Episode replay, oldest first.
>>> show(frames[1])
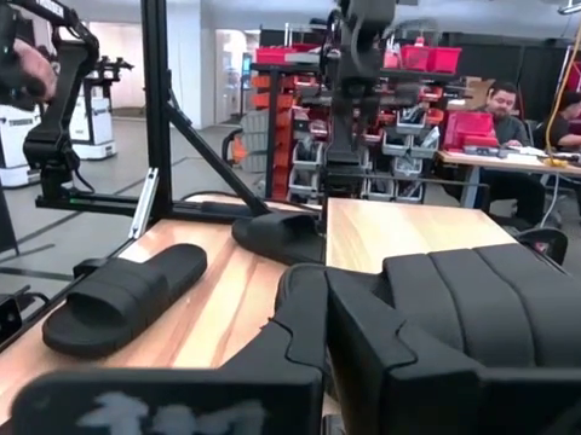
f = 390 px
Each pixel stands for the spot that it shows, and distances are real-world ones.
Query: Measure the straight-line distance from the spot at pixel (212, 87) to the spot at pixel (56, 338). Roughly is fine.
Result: Around 473 centimetres.
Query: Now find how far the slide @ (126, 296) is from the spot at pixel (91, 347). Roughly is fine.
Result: Around 6 centimetres.
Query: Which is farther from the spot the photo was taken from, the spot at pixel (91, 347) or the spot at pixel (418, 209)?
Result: The spot at pixel (418, 209).
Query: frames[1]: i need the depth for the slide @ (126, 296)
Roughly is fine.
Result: Around 44 centimetres.
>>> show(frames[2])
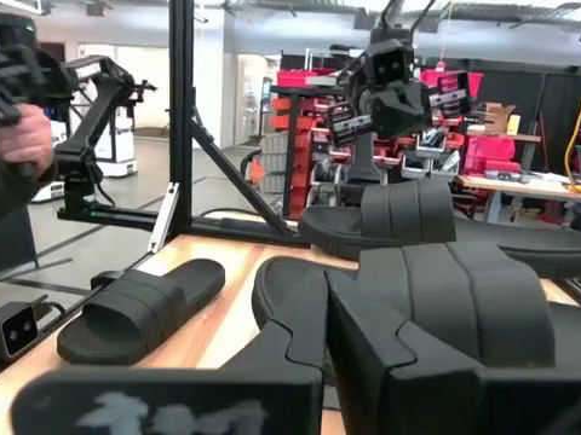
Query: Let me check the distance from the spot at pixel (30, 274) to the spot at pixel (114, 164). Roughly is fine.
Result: Around 194 centimetres.
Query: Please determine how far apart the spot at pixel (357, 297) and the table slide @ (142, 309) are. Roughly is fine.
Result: Around 40 centimetres.
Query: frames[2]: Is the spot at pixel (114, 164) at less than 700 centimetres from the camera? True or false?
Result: True.
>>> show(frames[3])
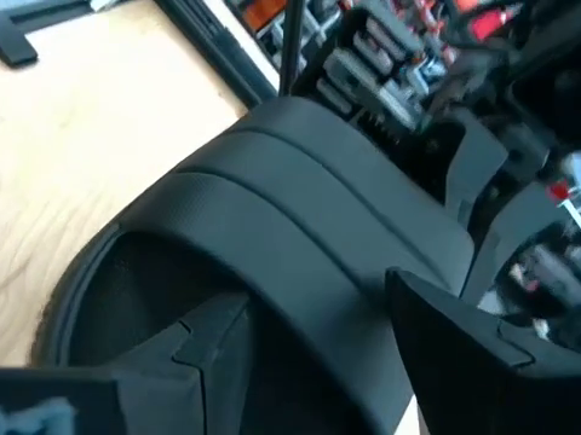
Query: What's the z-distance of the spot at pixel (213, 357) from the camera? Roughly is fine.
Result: Around 6 centimetres.
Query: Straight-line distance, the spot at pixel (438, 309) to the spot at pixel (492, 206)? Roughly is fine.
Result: Around 9 centimetres.
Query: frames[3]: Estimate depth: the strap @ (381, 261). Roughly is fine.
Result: Around 11 centimetres.
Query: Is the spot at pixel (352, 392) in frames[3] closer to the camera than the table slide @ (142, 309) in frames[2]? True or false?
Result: True.
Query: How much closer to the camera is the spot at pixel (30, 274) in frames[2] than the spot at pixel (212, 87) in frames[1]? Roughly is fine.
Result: 234 centimetres.
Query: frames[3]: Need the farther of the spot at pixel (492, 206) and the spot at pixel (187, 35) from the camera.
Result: The spot at pixel (187, 35).
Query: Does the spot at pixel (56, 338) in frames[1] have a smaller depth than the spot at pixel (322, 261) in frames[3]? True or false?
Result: False.
